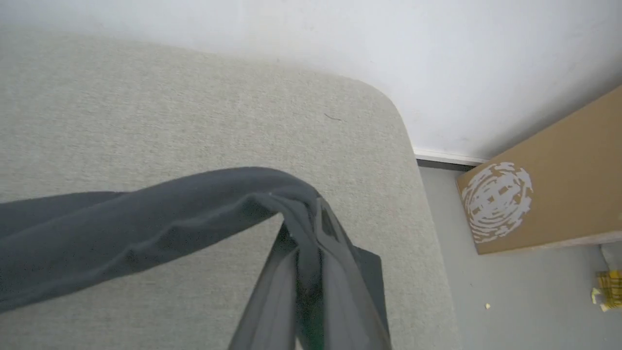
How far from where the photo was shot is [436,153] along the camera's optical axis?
669 millimetres

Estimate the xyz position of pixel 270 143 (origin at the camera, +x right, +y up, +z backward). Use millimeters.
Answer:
(-39, 31, -245)

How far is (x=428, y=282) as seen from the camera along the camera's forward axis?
0.230 metres

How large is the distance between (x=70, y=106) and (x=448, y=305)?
1.303 feet

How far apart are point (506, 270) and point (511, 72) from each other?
0.535m

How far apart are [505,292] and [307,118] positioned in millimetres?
734

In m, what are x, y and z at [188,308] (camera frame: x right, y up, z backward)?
(-0.082, -0.093, -0.163)

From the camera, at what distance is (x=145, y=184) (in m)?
0.192

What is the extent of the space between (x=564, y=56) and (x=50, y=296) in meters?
0.710

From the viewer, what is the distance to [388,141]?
0.303 meters

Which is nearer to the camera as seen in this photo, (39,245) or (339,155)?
(39,245)

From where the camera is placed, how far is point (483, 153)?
67.4 centimetres

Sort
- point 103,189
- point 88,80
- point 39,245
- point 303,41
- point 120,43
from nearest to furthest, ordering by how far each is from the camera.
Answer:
point 39,245, point 103,189, point 88,80, point 120,43, point 303,41

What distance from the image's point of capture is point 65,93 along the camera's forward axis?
21.4 centimetres

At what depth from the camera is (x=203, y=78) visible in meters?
0.265

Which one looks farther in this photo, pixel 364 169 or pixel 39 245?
pixel 364 169

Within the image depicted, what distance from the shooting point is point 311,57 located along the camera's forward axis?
0.413 metres

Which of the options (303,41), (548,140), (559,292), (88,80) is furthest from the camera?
(559,292)

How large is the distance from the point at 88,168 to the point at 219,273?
0.442 feet

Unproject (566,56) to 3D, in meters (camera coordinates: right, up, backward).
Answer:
(0.445, 0.203, -0.385)

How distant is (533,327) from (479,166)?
1.463 ft

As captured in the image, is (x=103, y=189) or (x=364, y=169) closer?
(x=103, y=189)

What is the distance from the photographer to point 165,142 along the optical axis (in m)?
0.214
